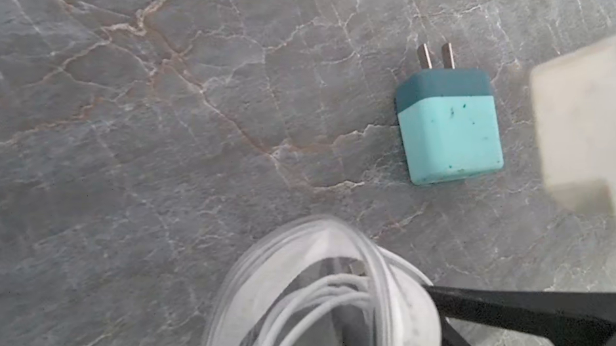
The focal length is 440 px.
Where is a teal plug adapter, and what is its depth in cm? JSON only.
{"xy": [446, 103], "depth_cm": 19.2}
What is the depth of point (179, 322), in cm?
15.5
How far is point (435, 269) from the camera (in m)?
0.21
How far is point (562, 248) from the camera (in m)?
0.25
